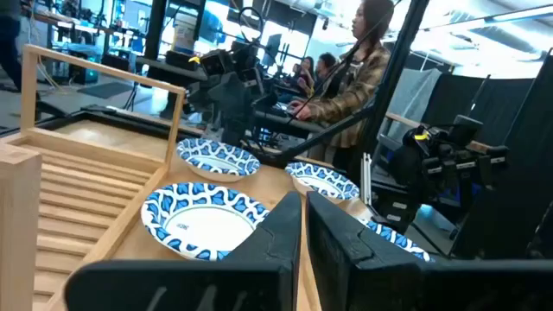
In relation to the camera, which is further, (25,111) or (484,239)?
(484,239)

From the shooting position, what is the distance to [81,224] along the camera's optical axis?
336mm

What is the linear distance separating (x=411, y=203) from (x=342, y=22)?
4.439 metres

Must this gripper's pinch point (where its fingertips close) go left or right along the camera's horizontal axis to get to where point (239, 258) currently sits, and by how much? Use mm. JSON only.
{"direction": "left", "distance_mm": 18}

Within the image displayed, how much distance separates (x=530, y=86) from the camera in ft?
8.183

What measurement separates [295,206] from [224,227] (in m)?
0.353

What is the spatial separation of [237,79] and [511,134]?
280.0 cm

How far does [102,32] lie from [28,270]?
5130 millimetres

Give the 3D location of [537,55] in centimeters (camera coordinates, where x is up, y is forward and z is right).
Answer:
(137.6, 370.8, 345.2)

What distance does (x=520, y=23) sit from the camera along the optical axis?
146.05 inches

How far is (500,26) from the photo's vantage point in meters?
3.826

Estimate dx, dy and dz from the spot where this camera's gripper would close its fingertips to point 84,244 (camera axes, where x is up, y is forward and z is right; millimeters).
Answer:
(-76, 195, -224)

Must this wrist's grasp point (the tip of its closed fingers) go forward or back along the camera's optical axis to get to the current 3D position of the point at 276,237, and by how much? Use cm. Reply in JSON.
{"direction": "back", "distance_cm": 4.1}

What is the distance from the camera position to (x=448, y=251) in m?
2.601

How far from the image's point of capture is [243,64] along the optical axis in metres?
0.616

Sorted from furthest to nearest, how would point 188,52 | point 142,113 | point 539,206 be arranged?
point 539,206 → point 188,52 → point 142,113

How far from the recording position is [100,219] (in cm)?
35.1

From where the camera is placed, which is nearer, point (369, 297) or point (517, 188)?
point (369, 297)

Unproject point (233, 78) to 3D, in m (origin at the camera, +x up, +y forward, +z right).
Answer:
(0.158, 0.550, -0.089)

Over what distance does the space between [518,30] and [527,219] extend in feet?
10.233

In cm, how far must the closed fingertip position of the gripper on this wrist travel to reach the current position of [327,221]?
3.1

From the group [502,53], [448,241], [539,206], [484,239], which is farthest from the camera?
[502,53]

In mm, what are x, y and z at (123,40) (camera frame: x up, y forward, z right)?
(1960, 4587, -2563)

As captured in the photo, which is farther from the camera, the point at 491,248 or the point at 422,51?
the point at 422,51

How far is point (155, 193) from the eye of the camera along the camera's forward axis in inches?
14.85

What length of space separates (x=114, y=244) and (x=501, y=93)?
3501mm

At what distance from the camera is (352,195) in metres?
0.633
